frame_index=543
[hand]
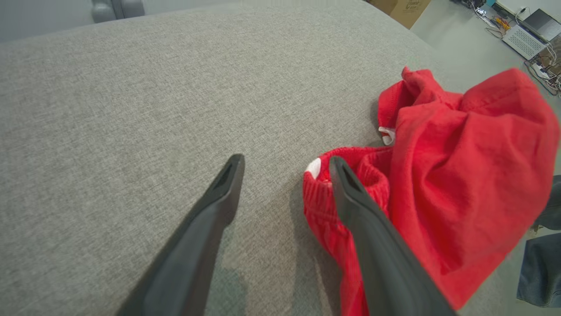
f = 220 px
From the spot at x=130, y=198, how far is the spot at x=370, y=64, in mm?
Around 265mm.
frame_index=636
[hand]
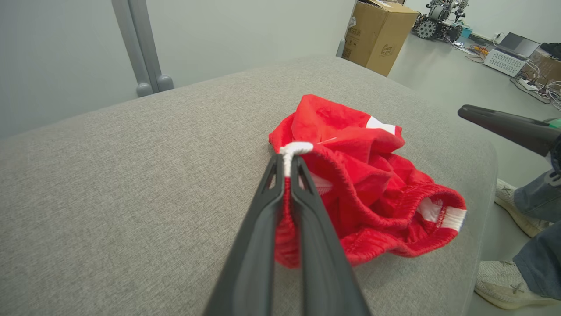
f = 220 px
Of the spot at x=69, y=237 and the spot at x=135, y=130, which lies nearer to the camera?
The spot at x=69, y=237.
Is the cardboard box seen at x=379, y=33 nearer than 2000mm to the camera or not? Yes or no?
Yes.
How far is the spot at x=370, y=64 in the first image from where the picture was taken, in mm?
Around 252mm.
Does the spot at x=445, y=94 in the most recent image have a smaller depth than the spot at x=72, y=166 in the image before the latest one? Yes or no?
No.
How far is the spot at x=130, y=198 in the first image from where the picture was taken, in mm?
Around 109mm.
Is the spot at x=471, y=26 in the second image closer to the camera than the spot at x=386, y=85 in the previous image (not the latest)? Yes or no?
No.
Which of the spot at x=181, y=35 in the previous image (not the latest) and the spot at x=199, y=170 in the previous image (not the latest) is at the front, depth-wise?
The spot at x=199, y=170 in the previous image (not the latest).
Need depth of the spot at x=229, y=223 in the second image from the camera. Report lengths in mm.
Around 181mm.
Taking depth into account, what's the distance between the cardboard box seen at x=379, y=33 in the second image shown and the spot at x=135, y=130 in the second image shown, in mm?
Around 1086mm.
